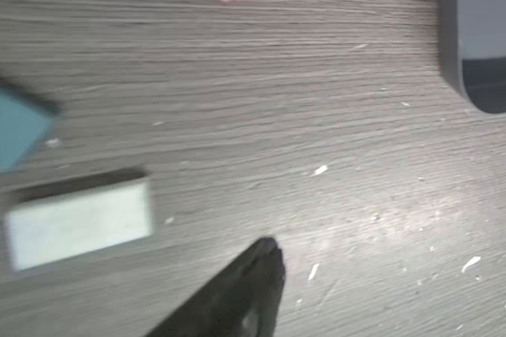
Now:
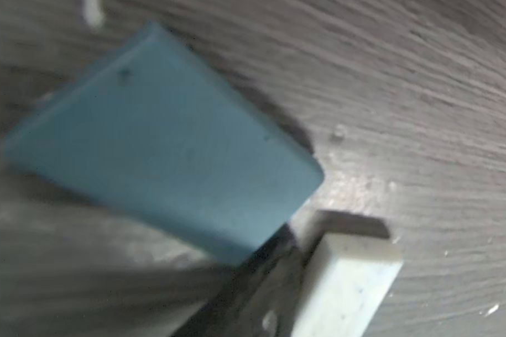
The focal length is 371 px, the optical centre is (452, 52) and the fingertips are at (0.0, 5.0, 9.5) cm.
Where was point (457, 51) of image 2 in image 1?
out of view
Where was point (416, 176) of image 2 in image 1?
[147, 76]
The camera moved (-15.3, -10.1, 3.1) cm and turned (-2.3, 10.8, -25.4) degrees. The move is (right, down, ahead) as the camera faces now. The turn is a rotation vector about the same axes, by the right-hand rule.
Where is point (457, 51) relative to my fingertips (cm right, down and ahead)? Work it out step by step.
Match in image 1: out of view, so can't triangulate
Depth by eye ≈ 10.7 cm
Right of the camera = (x - centre x) · depth / focal length = (457 - 452) · 10.7 / 371 = 0.1 cm
Down from the camera = (y - centre y) · depth / focal length = (51 - 52) · 10.7 / 371 = 0.0 cm
From the fingertips = (right, down, depth) - fingertips = (0.1, 0.0, 10.7) - (0.0, 5.0, 9.5) = (0.1, -5.0, 1.2) cm
Is that point where the fingertips would close? no
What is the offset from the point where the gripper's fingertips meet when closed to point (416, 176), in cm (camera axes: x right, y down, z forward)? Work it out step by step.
Match in image 1: (147, 76)
Lens distortion: small
Corrected for the turn = (147, 76) rotated by (2.3, -10.8, 25.4) degrees = (35, -114)
Shift in x = 35 - 416 = -381 px
Pixels from centre = 35 - 452 = -417 px
Depth = (focal length · move right - pixels from centre · move ahead) / shift = (371 · (-15.3) - (-417) · 3.1) / (-381) = (-5676.3 - (-1292.7)) / (-381) = -4383.6 / (-381) = 11.5 cm
Right of the camera ≈ -1.1 cm
Down from the camera ≈ 3.6 cm
From the fingertips = (right, down, depth) - fingertips = (-1.1, 3.6, 11.5) - (0.0, 5.0, 9.5) = (-1.1, -1.4, 2.0) cm
Is that point where the fingertips would close? no
